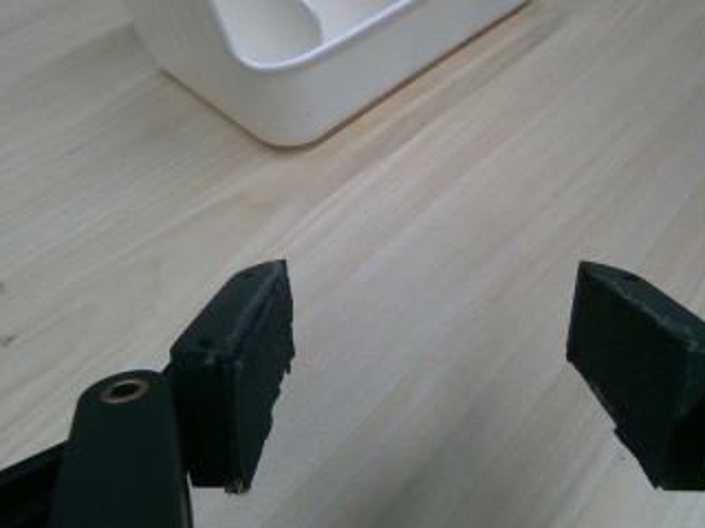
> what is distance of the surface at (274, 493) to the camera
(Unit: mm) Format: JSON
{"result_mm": 148}
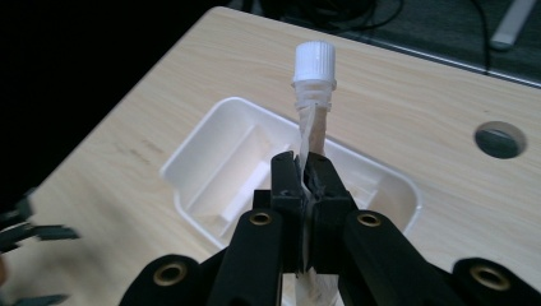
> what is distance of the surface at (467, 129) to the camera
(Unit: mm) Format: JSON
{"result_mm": 325}
